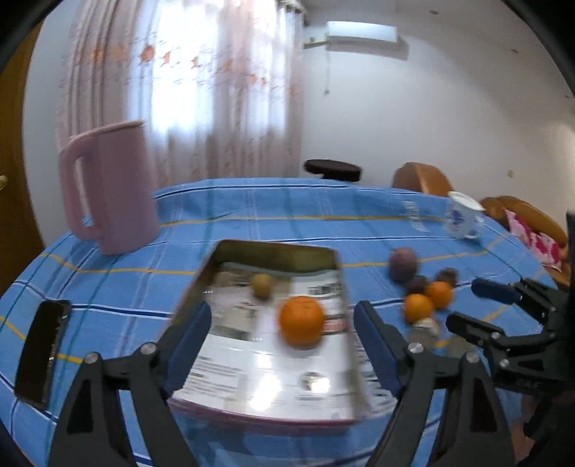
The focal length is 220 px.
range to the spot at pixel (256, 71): 1338 mm
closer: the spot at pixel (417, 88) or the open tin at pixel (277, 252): the open tin at pixel (277, 252)
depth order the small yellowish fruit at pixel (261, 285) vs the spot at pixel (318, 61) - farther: the spot at pixel (318, 61)
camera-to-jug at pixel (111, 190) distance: 258 mm
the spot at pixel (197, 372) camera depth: 157 mm
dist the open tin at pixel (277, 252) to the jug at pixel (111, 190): 273 mm
